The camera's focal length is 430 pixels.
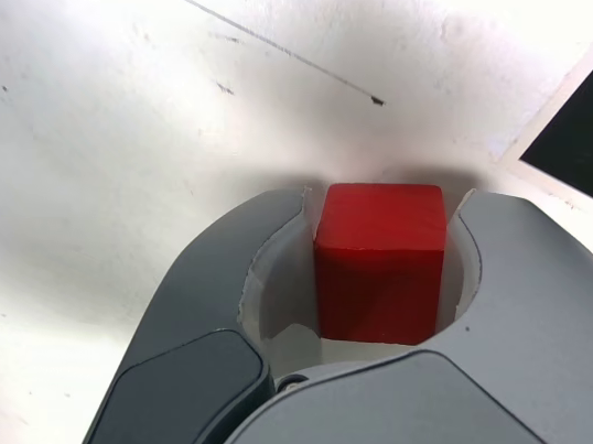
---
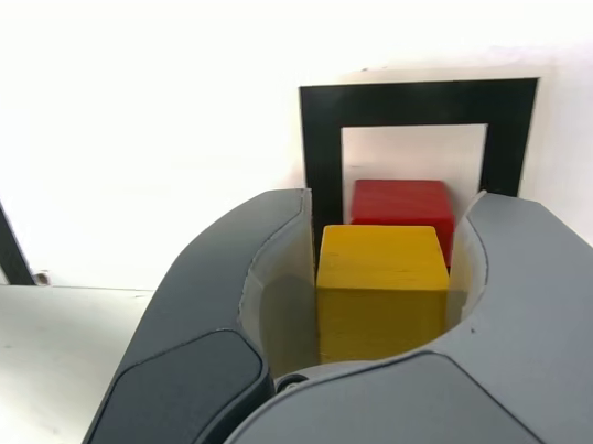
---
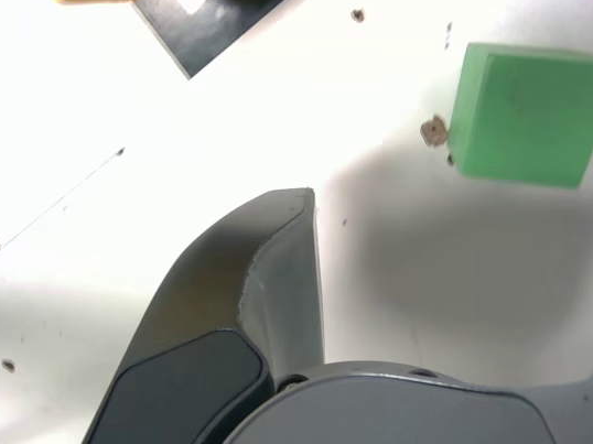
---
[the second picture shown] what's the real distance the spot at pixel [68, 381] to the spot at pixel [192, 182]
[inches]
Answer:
Straight line: 7.5 in.
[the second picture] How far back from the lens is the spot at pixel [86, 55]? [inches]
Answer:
That's 7.7 in.
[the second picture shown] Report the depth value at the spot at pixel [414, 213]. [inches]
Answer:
About 6.5 in.
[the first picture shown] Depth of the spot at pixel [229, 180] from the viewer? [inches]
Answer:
6.7 in or so.
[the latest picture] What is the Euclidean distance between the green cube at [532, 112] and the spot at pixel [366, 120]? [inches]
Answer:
Around 2.6 in, point to point.
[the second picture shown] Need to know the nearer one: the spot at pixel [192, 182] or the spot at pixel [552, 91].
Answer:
The spot at pixel [552, 91] is in front.
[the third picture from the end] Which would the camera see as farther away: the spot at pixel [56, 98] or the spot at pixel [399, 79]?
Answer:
The spot at pixel [56, 98] sits farther back.
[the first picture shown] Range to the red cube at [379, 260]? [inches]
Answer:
Estimated at 4.7 in.
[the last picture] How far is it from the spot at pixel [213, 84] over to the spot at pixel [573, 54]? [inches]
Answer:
About 5.5 in, straight-line.
